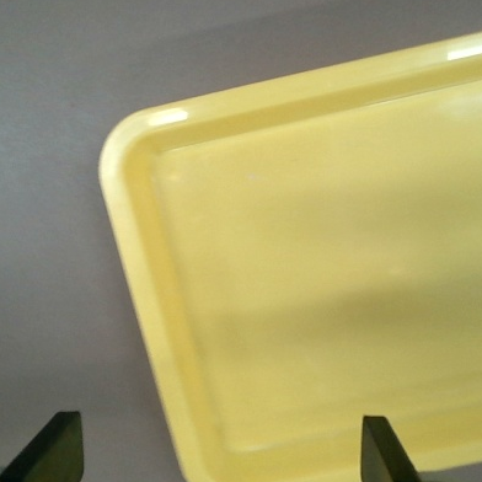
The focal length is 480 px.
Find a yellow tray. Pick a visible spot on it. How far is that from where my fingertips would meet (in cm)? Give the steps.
Where the fingertips would meet: at (226, 424), depth ≈ 16.4 cm
Yellow tray: at (400, 236), depth ≈ 31.4 cm
Forward = object depth - fingertip depth = 31.4 - 16.4 = 15.0 cm
Right of the fingertips ≈ 10.5 cm
Down from the fingertips ≈ -7.0 cm
Total distance = √(forward² + right² + down²) = √(15.0² + 10.5² + (-7.0)²) = 19.6 cm
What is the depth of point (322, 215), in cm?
31.2
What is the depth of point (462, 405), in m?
0.338
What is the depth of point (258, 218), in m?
0.312
